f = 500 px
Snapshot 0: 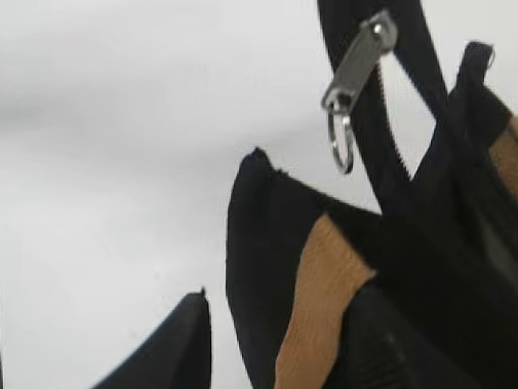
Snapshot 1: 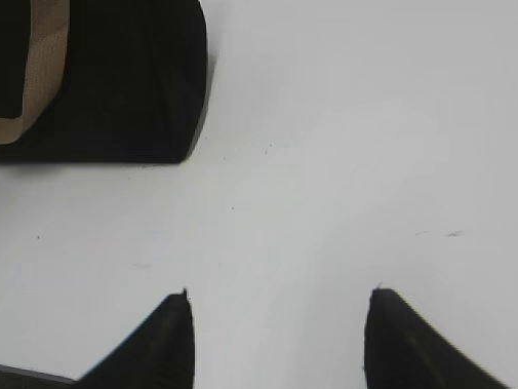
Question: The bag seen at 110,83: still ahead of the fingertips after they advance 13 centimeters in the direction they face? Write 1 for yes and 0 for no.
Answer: 1

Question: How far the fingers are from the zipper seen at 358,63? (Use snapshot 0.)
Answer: It's 7.9 centimeters.

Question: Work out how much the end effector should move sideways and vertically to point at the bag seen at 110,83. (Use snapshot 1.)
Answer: Roughly 11.5 centimeters to the left and 1.8 centimeters up.

